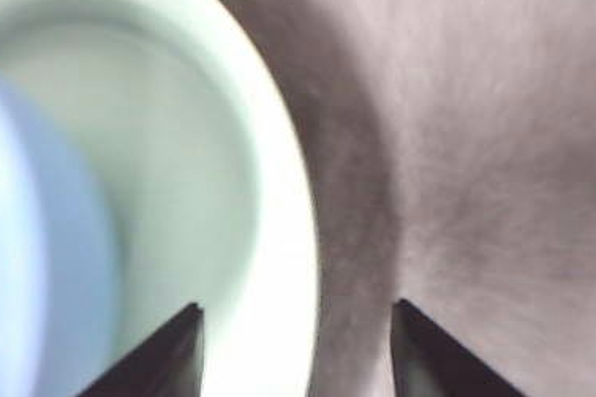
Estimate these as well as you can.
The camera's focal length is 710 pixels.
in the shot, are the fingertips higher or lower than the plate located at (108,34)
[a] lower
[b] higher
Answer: a
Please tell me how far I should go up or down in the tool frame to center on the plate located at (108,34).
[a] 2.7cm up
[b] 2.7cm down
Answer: a
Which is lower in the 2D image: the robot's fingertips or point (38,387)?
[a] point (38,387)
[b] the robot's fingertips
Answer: a
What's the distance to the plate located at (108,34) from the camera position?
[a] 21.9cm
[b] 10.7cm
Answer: a
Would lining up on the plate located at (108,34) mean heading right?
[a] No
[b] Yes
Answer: a
